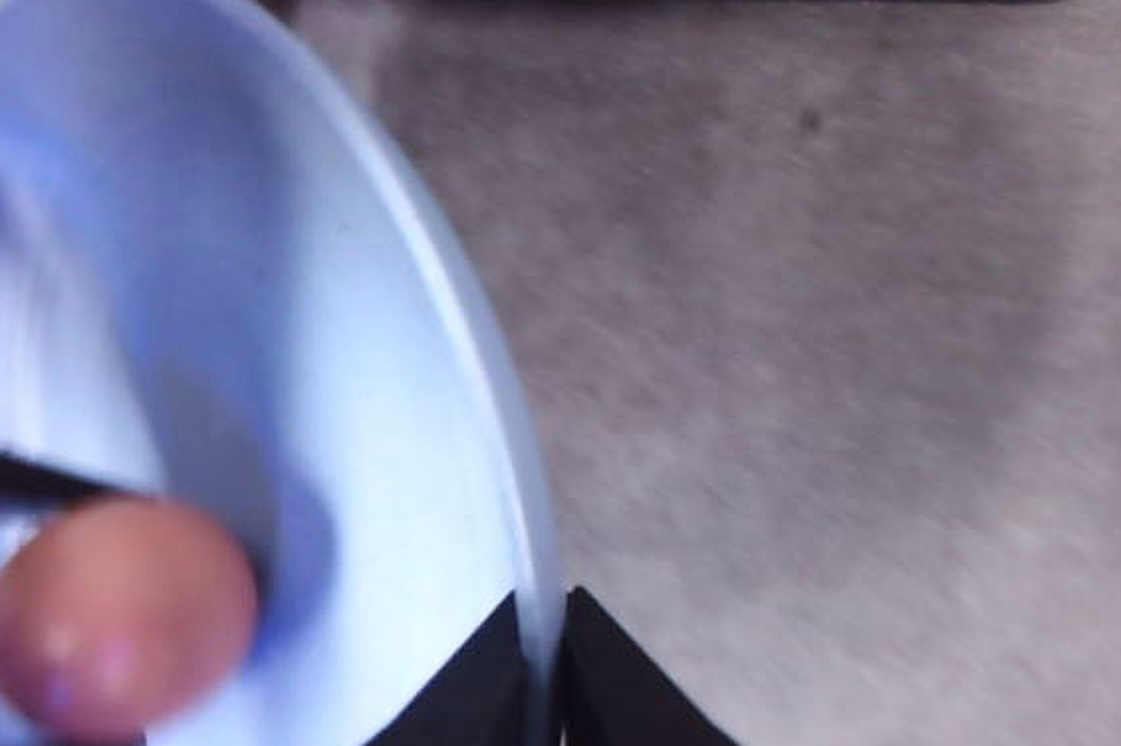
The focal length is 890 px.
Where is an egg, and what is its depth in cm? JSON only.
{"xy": [116, 621], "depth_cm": 15.6}
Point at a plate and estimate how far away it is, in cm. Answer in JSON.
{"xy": [191, 264], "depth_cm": 16.9}
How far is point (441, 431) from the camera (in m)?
0.134
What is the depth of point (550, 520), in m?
0.103
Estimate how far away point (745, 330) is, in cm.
22.3
